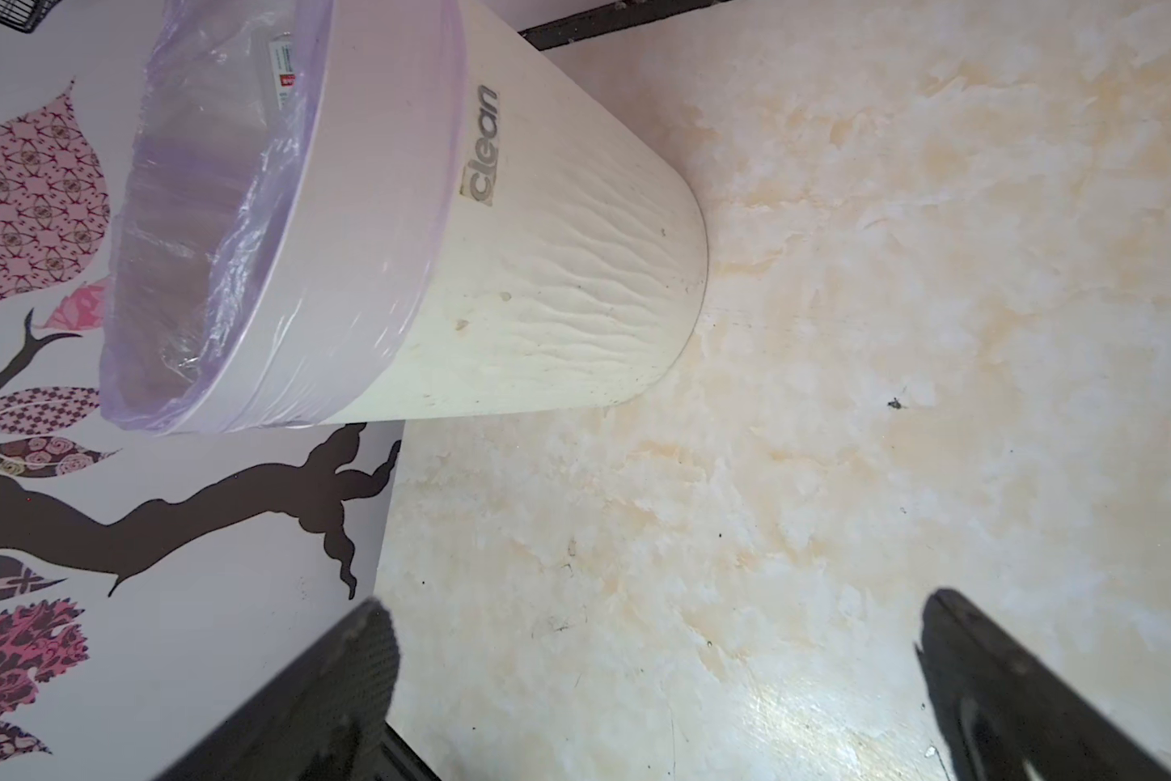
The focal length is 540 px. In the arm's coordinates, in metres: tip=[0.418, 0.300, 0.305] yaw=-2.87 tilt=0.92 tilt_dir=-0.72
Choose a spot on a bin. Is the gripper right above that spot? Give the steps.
Bin: at (406, 237)
Going straight down, the gripper lands at: (934, 511)
Error right in the image ≈ -0.138 m
Error up in the image ≈ 0.108 m
Image right, in the arm's axes = (cos(yaw), sin(yaw)) = (cos(-2.87), sin(-2.87)) = (-0.963, -0.268)
Image up, in the arm's axes = (-sin(yaw), cos(yaw)) = (0.268, -0.963)
Move = error right · image right + error up · image up = -0.138 · (-0.963, -0.268) + 0.108 · (0.268, -0.963) = (0.162, -0.067) m
Target = tip + move = (0.418, 0.300) + (0.162, -0.067) = (0.580, 0.233) m
Length of the move = √(0.162² + (-0.067)²) = 0.175 m
Lined up (within 0.02 m)? 0.175 ≥ 0.02, so no
